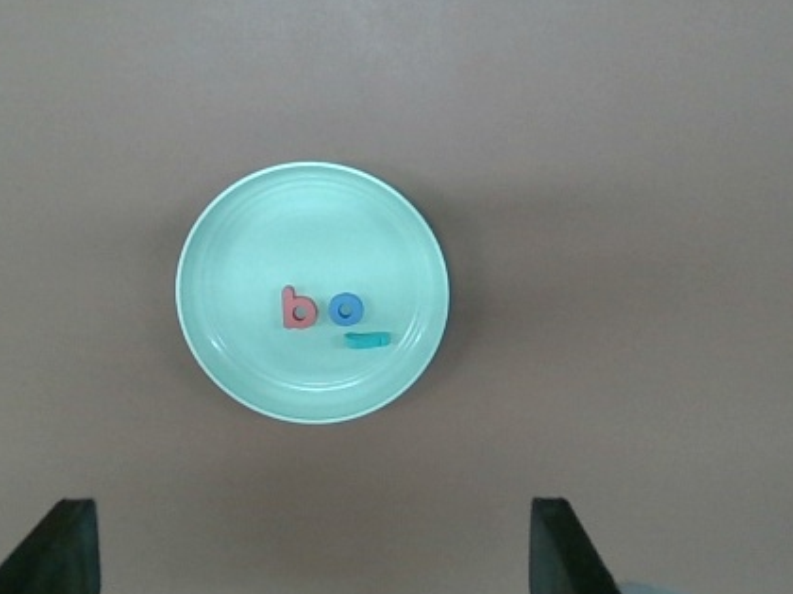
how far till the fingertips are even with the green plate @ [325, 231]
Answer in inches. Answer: 15.0
